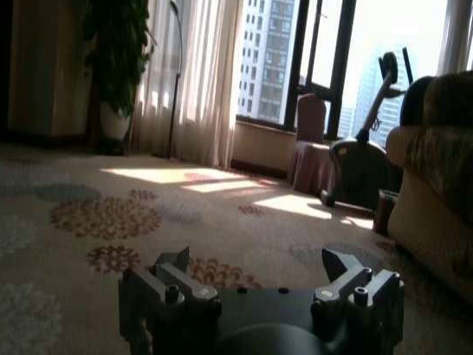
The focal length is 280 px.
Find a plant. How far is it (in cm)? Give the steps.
Location: (115, 16)
Edges: (83, 37), (148, 30)
Span in pixels = sqrt((148 - 83)^2 + (37 - 30)^2) = 65 px
True span: about 65.0 cm
Depth = focal length * true span / span in pixels = 280 * 65.0 / 65 = 280.0 cm
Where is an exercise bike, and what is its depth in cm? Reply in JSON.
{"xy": [364, 171], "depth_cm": 289.3}
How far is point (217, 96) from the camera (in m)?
3.571
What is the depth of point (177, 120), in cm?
360.3
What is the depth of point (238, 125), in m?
3.703
